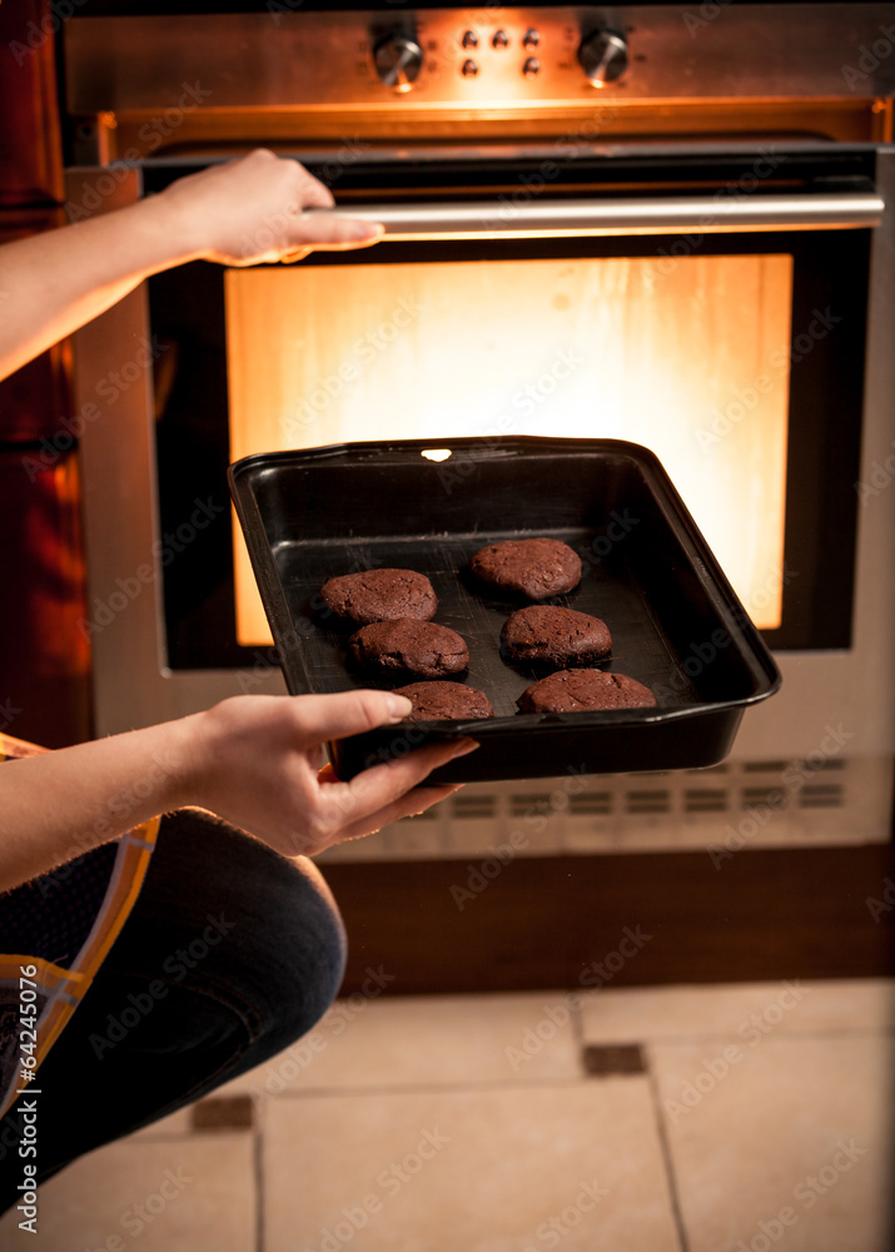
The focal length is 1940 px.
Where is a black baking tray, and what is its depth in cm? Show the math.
Position in the image: (439, 545)
Endpoints: (233, 496), (777, 680)
Size in the image = √((777 − 233)² + (680 − 496)²) = 574 px
Physical size ≈ 30.5 cm
Depth = focal length × physical size ÷ size in the image = 1940 × 30.5 ÷ 574 = 103.1 cm
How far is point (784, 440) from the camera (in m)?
1.34
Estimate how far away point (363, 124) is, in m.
1.32
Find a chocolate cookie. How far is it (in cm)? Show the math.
Position in the image: (585, 692)
Endpoints: (520, 696), (651, 691)
Size in the image = √((651 − 520)² + (696 − 691)²) = 131 px
Physical size ≈ 6.3 cm
Depth = focal length × physical size ÷ size in the image = 1940 × 6.3 ÷ 131 = 93.3 cm
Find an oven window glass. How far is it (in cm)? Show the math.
Position in the image: (535, 371)
Endpoints: (159, 396), (860, 391)
Size in the image = √((860 − 159)² + (396 − 391)²) = 701 px
Physical size ≈ 47.4 cm
Depth = focal length × physical size ÷ size in the image = 1940 × 47.4 ÷ 701 = 131.2 cm
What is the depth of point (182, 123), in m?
1.30
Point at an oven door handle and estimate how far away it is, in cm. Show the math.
Position in the image: (623, 217)
Endpoints: (313, 212), (884, 207)
Size in the image = √((884 − 313)² + (212 − 207)²) = 571 px
Physical size ≈ 37.6 cm
Depth = focal length × physical size ÷ size in the image = 1940 × 37.6 ÷ 571 = 127.7 cm
